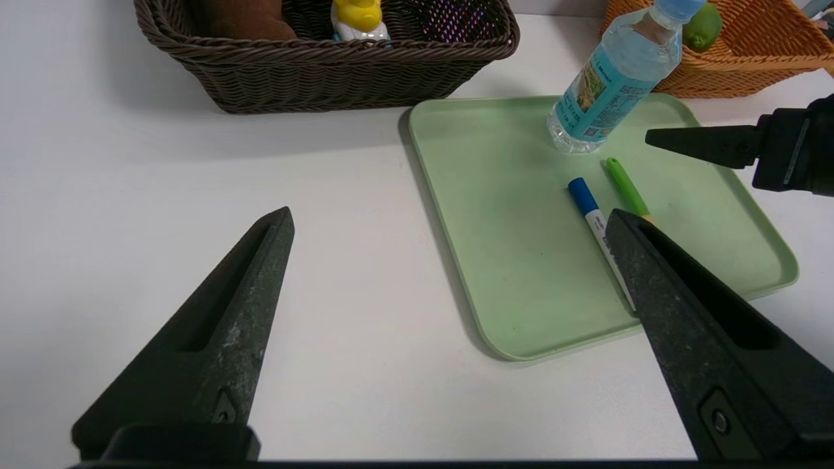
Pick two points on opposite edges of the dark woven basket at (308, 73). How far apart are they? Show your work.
Actual size ~ 25.9 cm
Edges: (172, 56), (508, 56)
Size in pixels = 508 - 172 = 336 px
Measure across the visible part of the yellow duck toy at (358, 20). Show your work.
Actual size ~ 5.0 cm
Edges: (331, 20), (381, 20)
Size in pixels = 381 - 331 = 50 px
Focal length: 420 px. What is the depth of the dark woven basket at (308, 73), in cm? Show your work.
Distance from the camera = focal length * actual size / size in pixels = 420 * 25.9 / 336 = 32.4 cm
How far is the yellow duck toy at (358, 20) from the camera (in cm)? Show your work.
Distance from the camera = focal length * actual size / size in pixels = 420 * 5.0 / 50 = 42.0 cm
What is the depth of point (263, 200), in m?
0.350
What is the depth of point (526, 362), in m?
0.334
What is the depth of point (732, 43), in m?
0.644
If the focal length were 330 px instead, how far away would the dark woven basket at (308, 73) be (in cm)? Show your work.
Distance from the camera = focal length * actual size / size in pixels = 330 * 25.9 / 336 = 25.4 cm
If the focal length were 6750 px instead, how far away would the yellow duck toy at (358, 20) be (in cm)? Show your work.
Distance from the camera = focal length * actual size / size in pixels = 6750 * 5.0 / 50 = 675.0 cm
